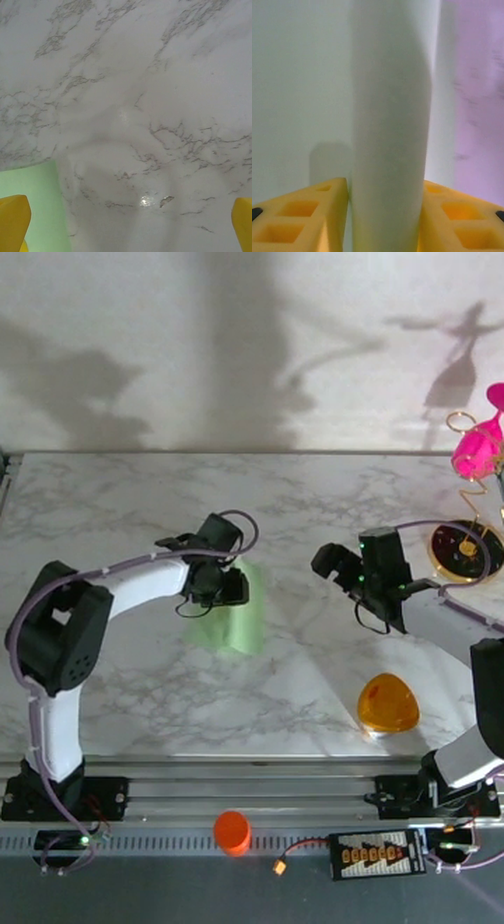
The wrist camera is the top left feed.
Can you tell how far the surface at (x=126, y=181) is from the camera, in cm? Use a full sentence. From where the picture was taken, the surface at (x=126, y=181) is about 18.6 cm away.
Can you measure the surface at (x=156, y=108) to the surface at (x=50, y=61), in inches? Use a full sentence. The real-world distance between the surface at (x=156, y=108) and the surface at (x=50, y=61) is approximately 6.8 in.
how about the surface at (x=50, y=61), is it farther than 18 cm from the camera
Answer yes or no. yes
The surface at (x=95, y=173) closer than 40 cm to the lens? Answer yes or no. yes
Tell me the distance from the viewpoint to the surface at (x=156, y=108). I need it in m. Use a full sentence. From the lens, the surface at (x=156, y=108) is about 0.177 m away.
